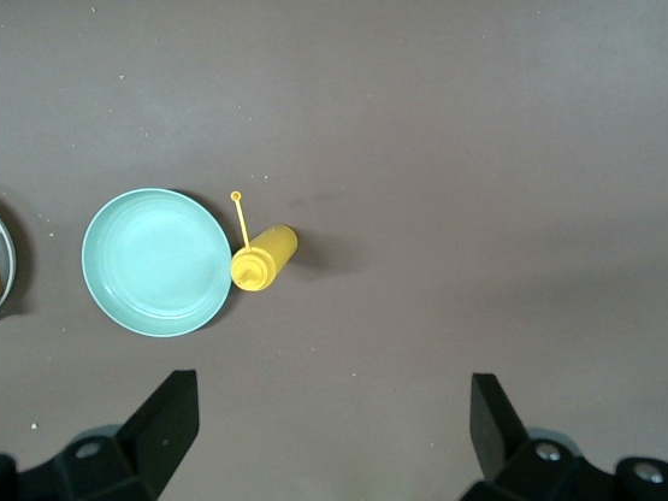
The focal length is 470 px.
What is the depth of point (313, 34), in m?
0.582
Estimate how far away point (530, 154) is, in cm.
59.7
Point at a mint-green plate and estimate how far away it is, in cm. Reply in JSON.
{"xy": [157, 251], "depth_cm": 62.1}
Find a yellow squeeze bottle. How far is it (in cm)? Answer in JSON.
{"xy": [255, 265], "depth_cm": 47.2}
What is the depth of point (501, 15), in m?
0.575
